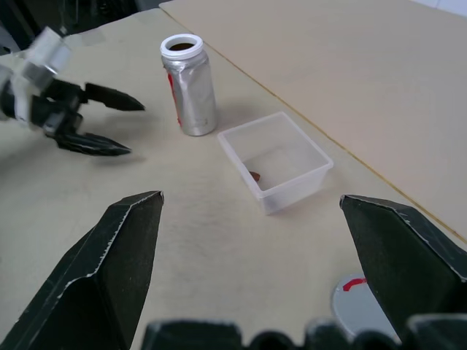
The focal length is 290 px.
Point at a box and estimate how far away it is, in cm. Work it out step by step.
Position in the image: (268, 146)
Edge pixels: (255, 120), (304, 196)
Size in the image = √((304 − 255)² + (196 − 120)²) = 90 px
True size ≈ 9.8 cm
Distance from the camera = focal length × true size ÷ size in the image = 290 × 9.8 ÷ 90 = 31.6 cm
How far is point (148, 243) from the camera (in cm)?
8.6
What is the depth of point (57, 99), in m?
0.321
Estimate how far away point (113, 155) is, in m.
0.334
